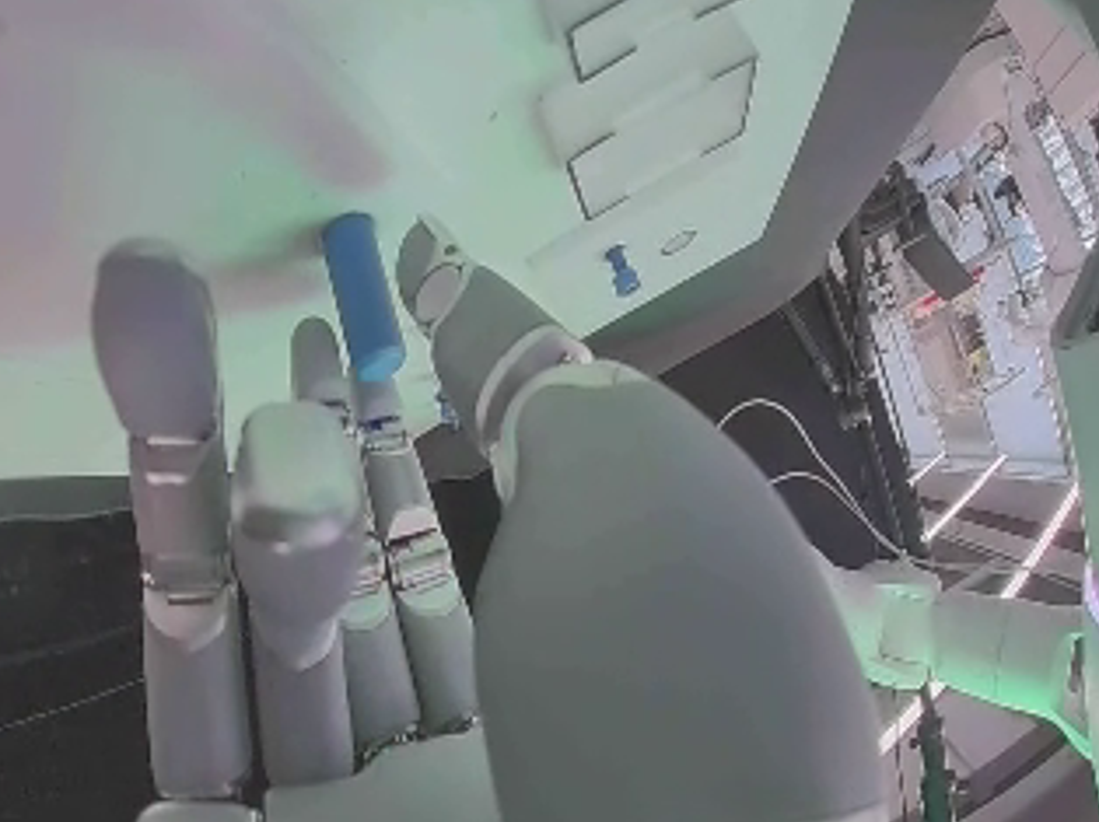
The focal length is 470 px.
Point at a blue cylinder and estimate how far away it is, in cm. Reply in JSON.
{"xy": [369, 327], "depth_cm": 12.4}
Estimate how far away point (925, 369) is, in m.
2.822
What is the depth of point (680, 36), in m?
0.107
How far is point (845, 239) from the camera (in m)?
0.620
